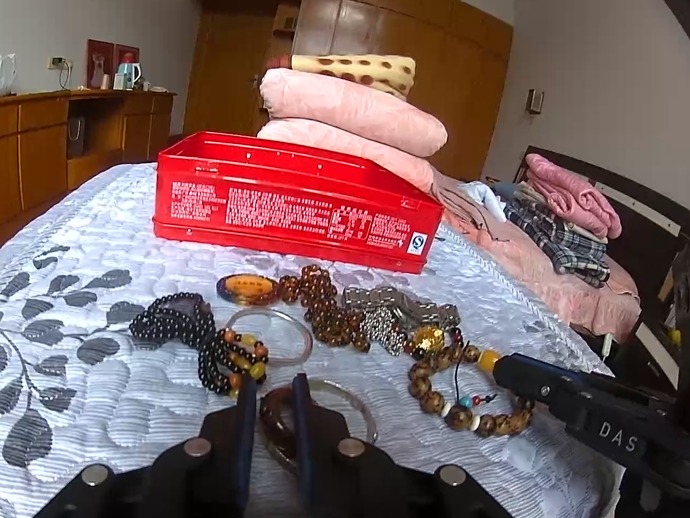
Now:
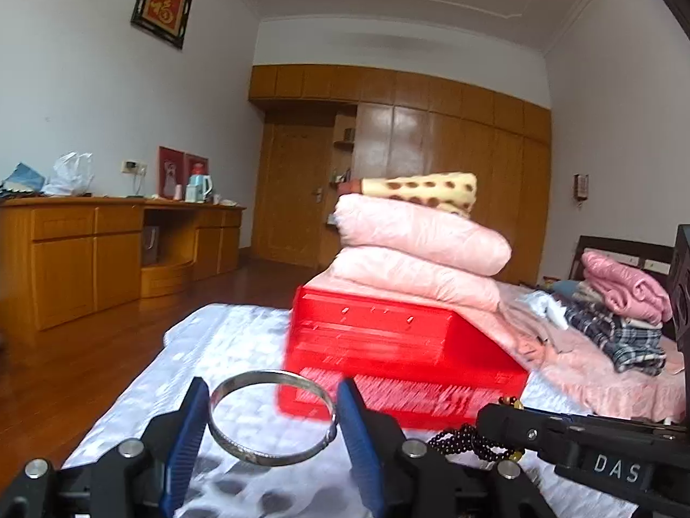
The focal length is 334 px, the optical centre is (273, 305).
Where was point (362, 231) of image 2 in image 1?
[288, 102]
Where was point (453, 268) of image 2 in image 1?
[384, 144]
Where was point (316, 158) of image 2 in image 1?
[254, 46]
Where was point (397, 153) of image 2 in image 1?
[340, 43]
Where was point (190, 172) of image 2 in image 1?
[119, 61]
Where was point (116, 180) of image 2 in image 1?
[42, 78]
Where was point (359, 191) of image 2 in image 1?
[288, 65]
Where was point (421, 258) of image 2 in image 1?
[350, 132]
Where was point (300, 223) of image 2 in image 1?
[234, 109]
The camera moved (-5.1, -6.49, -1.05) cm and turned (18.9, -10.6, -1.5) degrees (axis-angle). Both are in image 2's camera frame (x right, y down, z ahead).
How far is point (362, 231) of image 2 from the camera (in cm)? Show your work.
Same point in image 1: (288, 102)
Lens distortion: too large to triangulate
Depth by eye: about 109.3 cm
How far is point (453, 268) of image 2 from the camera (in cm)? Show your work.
Same point in image 1: (384, 144)
Lens distortion: too large to triangulate
Depth by eye: about 103.2 cm
